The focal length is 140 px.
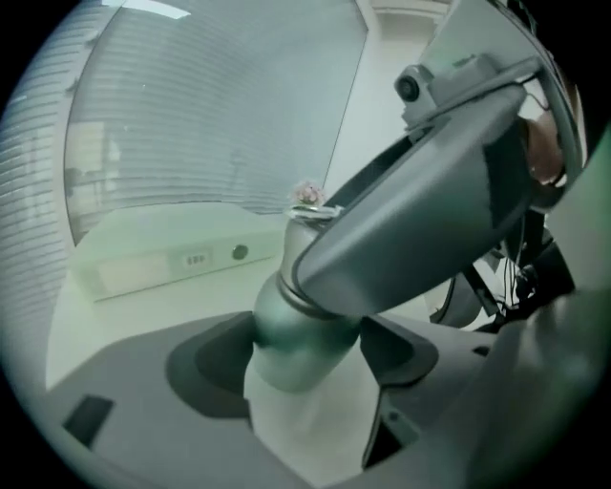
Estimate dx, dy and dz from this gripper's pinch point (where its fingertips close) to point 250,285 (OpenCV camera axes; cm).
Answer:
(-8.8, 0.6, 8.5)

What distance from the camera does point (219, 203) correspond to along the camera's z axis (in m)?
0.354

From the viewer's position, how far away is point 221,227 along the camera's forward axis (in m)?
0.215

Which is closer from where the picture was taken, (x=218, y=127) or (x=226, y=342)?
(x=226, y=342)

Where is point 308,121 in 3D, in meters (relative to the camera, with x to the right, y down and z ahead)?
(0.012, -0.540, 0.526)

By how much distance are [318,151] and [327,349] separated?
0.798m

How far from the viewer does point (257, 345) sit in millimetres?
77

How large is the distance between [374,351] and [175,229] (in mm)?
264

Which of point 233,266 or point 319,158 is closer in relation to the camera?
point 233,266

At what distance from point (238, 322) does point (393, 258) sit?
0.075 metres

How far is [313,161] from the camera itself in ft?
2.198

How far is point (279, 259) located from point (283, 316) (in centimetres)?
22.4

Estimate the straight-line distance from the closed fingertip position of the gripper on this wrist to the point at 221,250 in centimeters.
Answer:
15.8

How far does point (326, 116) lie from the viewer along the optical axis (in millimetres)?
587

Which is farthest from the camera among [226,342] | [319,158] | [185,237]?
[319,158]

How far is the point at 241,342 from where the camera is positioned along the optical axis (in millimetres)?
63

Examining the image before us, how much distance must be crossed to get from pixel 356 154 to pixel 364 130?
0.493 ft

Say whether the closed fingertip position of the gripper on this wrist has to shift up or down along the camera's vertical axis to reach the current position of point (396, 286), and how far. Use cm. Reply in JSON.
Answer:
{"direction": "up", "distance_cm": 4.4}

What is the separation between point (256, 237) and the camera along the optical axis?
0.232 metres

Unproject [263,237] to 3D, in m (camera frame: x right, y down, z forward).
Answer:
(-0.075, -0.011, 0.243)

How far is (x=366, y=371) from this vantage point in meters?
0.116

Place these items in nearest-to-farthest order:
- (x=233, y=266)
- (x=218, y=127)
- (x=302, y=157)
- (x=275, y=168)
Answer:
(x=233, y=266) < (x=218, y=127) < (x=275, y=168) < (x=302, y=157)

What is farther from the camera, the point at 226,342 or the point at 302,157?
the point at 302,157

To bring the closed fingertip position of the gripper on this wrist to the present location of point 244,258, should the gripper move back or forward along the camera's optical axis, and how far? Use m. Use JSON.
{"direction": "forward", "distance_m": 0.117}

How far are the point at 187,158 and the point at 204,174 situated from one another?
0.217 ft

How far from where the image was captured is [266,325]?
0.222 ft

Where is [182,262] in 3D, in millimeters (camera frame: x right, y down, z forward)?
(-157, 24, 150)
